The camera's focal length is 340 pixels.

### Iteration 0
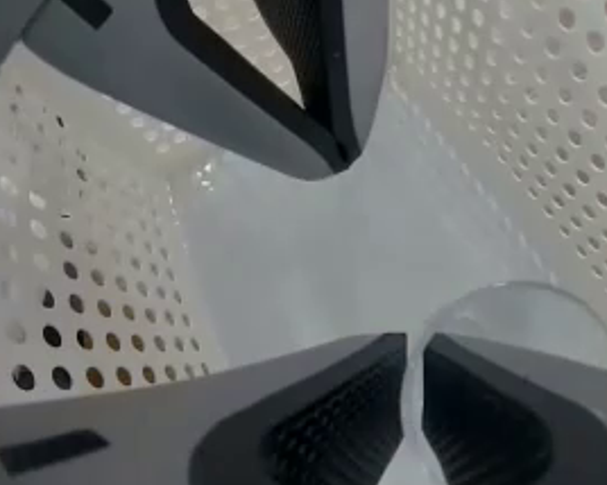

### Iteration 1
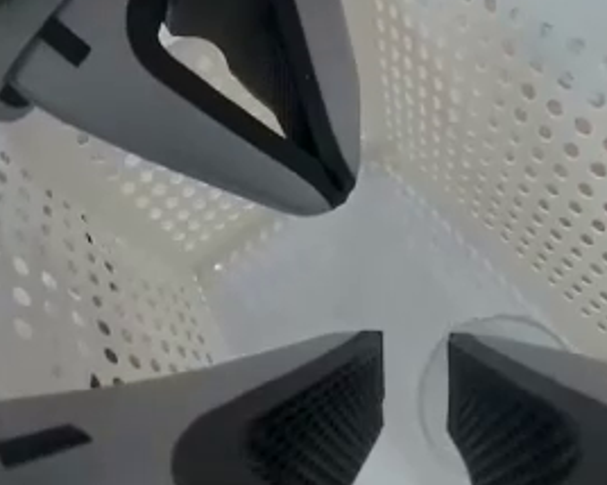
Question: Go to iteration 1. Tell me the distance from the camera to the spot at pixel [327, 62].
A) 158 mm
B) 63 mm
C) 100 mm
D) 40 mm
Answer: C) 100 mm

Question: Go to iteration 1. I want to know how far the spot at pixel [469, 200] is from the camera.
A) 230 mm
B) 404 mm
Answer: A) 230 mm

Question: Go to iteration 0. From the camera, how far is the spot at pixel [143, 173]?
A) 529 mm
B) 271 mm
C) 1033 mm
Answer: B) 271 mm

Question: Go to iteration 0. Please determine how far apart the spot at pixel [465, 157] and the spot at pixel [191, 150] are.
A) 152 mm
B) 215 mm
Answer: B) 215 mm

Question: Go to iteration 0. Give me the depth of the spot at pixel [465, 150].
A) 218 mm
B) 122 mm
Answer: A) 218 mm

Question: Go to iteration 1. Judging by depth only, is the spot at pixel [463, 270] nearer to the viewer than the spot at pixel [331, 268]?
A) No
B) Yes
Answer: B) Yes

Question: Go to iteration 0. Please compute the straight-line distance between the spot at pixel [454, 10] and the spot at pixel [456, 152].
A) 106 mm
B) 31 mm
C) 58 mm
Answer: A) 106 mm

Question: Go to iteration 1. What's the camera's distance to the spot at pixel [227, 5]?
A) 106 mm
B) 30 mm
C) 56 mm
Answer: A) 106 mm

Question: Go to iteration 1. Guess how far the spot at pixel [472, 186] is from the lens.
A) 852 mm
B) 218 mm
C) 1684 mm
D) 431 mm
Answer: B) 218 mm

